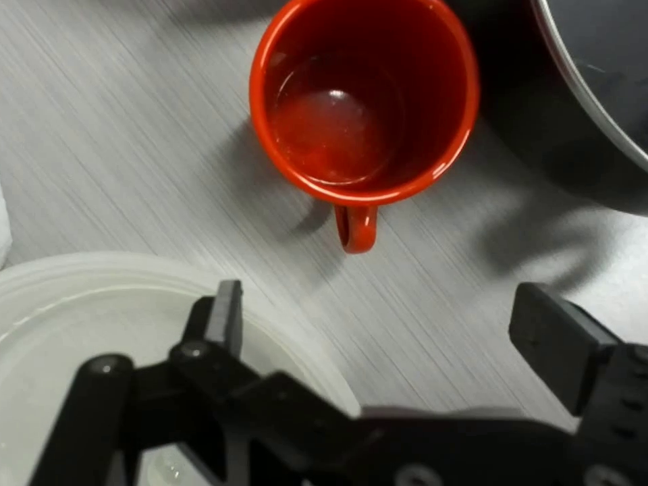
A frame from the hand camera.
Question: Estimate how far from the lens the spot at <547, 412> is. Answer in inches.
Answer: Roughly 12.1in from the viewpoint.

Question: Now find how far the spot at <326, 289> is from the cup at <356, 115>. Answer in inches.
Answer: The distance is about 4.0in.

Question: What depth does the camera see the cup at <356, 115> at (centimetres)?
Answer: The depth is 28.3cm.

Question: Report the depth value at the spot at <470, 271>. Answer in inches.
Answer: About 11.7in from the camera.

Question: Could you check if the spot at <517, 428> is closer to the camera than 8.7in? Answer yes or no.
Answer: yes

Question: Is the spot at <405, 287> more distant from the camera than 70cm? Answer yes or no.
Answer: no

